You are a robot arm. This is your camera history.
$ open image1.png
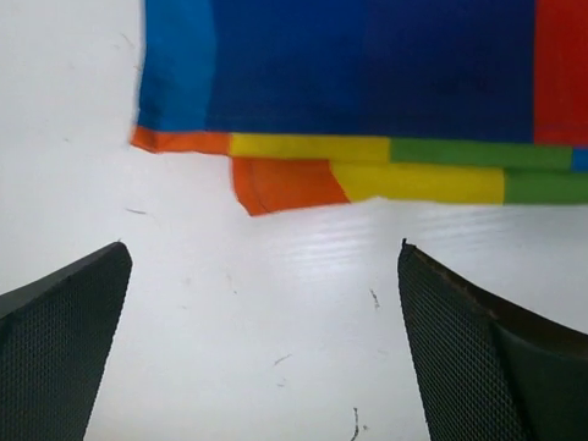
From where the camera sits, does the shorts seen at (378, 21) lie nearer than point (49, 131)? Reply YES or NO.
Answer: YES
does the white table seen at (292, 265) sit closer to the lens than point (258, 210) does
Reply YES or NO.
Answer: NO
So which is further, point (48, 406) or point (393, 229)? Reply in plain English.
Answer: Point (393, 229) is deeper.
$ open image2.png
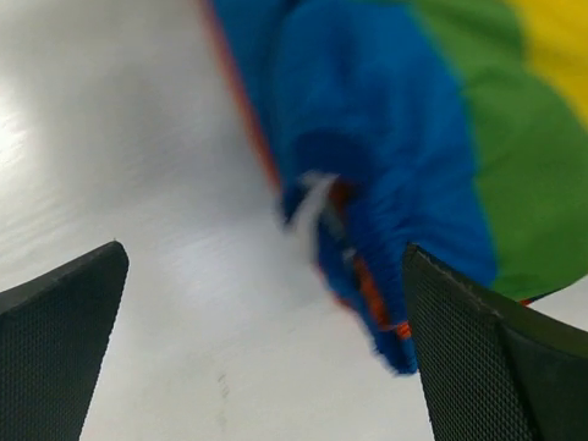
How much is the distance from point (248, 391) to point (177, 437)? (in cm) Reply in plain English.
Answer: Close to 5.2 cm.
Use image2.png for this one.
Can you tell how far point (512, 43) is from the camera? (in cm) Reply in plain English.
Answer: Its depth is about 22.5 cm.
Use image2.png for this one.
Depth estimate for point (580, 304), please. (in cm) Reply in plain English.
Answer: Roughly 42.6 cm.
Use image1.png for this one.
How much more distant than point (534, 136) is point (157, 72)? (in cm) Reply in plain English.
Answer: About 4.2 cm further away.
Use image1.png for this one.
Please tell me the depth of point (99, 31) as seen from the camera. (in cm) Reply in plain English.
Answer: Roughly 24.2 cm.
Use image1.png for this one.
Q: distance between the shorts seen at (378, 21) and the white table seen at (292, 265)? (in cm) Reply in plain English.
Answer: I'd say 13.7 cm.
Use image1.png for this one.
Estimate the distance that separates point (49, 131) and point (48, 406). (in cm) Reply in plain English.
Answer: Best guess: 22.0 cm.
